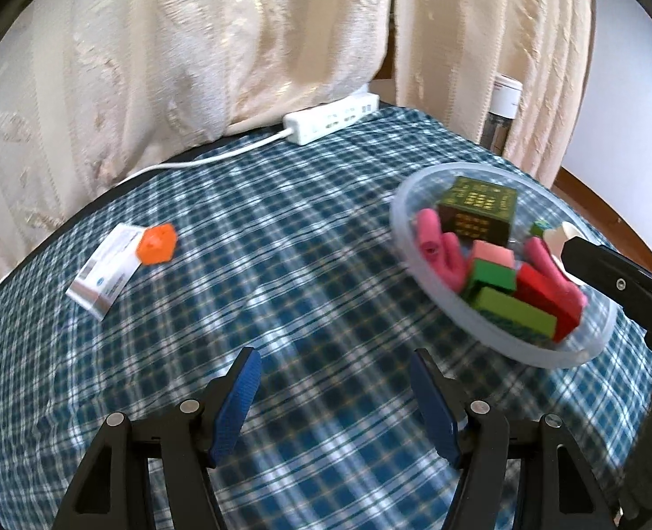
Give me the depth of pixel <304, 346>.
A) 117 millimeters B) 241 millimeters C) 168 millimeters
C
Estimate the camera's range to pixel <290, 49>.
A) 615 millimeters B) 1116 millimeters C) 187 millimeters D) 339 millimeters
D
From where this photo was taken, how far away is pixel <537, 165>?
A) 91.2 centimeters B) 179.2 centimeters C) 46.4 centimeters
A
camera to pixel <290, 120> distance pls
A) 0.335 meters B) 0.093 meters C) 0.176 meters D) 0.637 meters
A
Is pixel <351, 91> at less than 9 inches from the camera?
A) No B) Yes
A
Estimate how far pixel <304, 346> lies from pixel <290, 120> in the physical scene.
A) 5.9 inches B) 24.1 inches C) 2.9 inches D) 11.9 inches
D
